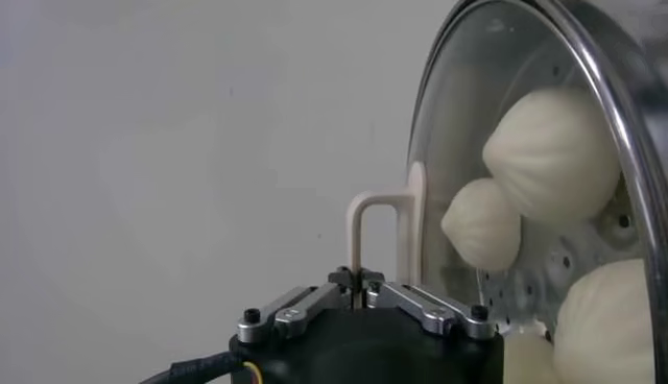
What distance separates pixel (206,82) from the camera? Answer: 51.7 cm
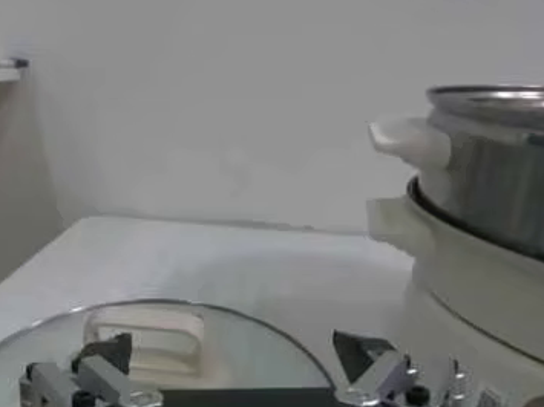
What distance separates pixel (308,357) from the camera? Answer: 41.7 cm
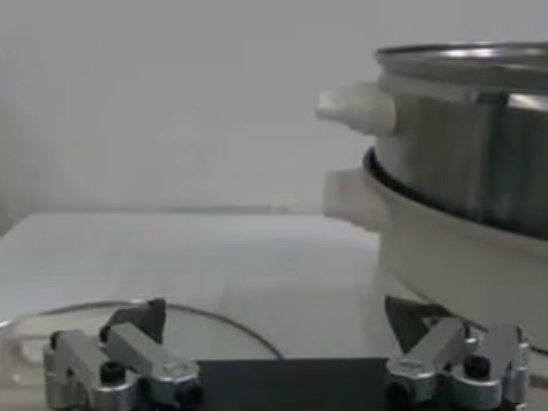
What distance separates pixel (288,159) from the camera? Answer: 69.1 cm
